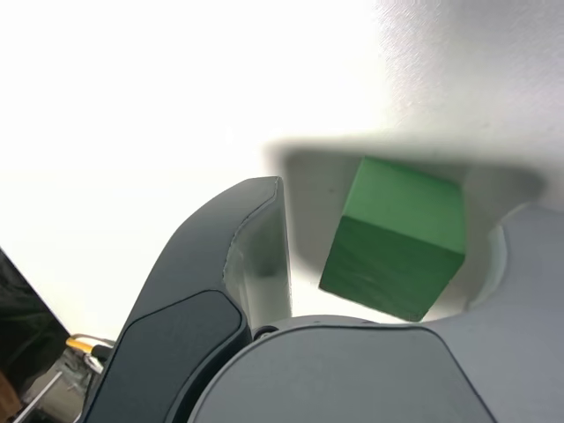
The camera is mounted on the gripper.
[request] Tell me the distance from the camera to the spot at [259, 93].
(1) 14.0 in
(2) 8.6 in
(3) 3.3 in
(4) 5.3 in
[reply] (4)
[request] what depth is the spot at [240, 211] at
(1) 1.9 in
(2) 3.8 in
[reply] (2)
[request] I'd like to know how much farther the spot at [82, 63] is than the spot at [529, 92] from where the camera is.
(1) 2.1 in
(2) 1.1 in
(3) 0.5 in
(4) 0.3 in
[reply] (1)
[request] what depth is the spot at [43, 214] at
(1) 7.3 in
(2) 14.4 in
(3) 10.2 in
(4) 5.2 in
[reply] (3)
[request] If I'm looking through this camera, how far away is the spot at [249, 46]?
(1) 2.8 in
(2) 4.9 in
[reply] (2)
